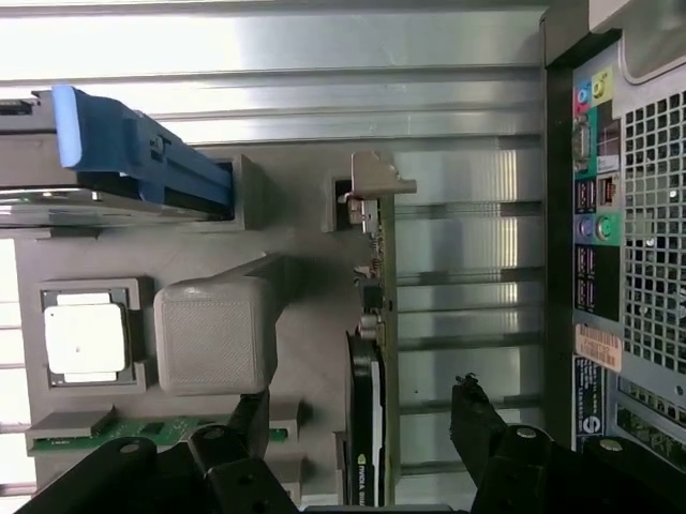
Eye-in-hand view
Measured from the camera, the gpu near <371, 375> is 17 cm away.
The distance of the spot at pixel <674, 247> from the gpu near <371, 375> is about 13 cm.
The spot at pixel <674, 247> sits 17 cm from the camera.
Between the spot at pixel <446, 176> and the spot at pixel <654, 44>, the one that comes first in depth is the spot at pixel <654, 44>.
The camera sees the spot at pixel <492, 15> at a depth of 24 cm.
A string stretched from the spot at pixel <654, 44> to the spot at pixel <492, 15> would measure 9 cm.
